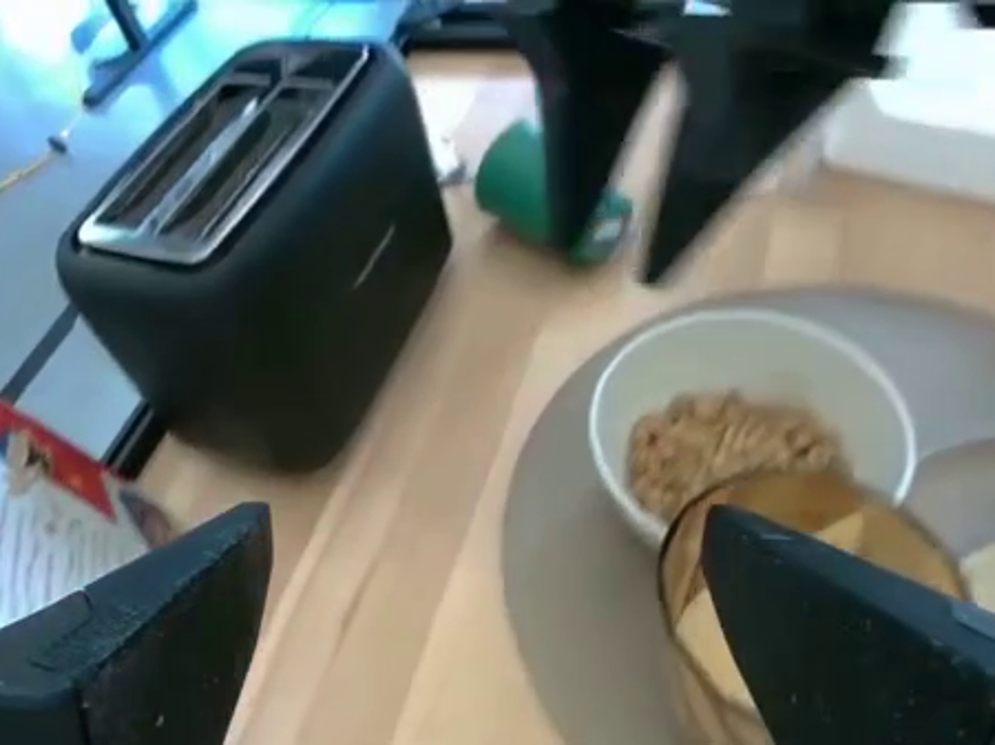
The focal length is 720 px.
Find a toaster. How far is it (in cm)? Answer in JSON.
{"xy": [257, 246], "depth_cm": 35.6}
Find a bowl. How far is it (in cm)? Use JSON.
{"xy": [761, 352], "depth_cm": 40.2}
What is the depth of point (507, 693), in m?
0.38
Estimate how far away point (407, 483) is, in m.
0.46
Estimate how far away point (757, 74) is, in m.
0.17
